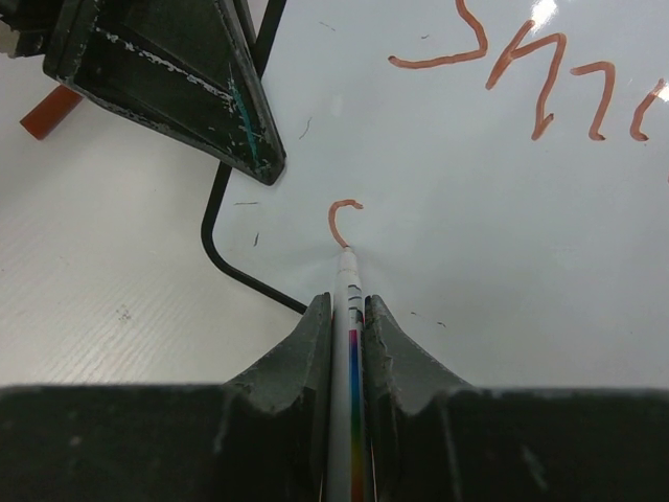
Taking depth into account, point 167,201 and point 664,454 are 10 in apart.
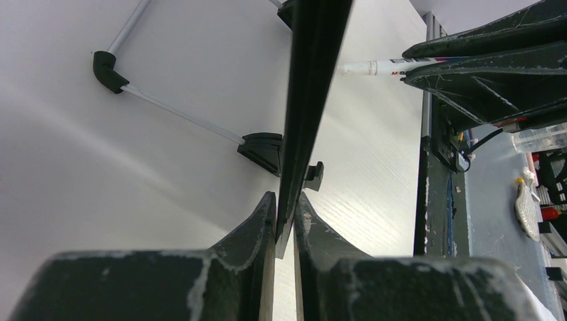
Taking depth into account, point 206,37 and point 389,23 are 14 in apart.
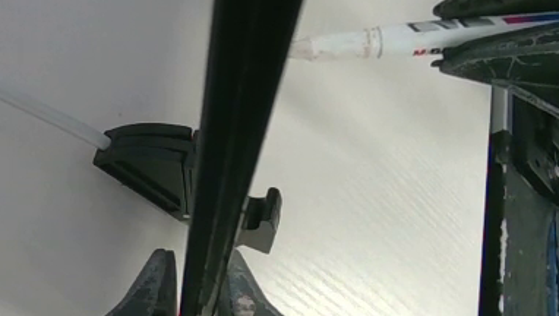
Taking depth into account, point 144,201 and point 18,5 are 3 in apart.
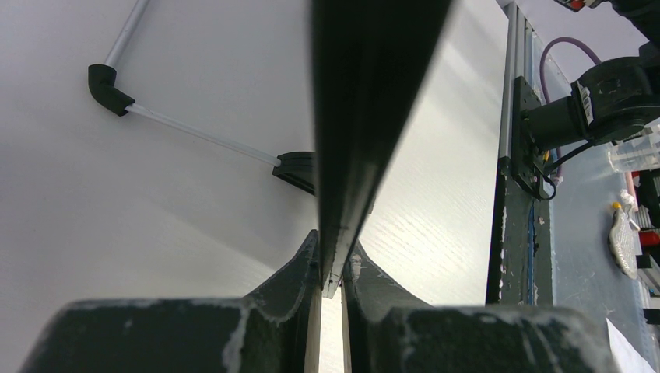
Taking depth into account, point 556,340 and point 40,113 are 7 in apart.
